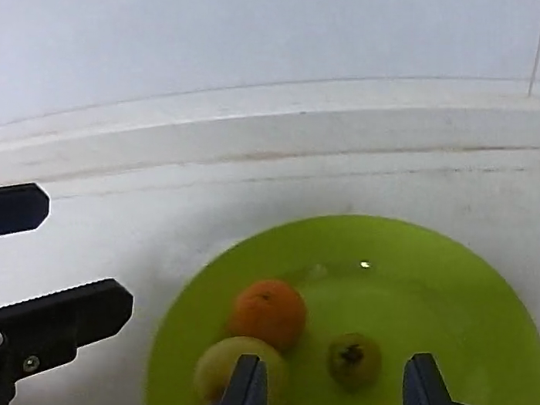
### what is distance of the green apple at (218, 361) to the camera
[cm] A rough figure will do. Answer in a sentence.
The green apple at (218, 361) is at a depth of 21 cm.

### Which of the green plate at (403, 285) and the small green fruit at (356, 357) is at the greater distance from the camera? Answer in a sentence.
Measured from the camera, the farther of the green plate at (403, 285) and the small green fruit at (356, 357) is the green plate.

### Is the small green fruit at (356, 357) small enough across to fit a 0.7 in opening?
No.

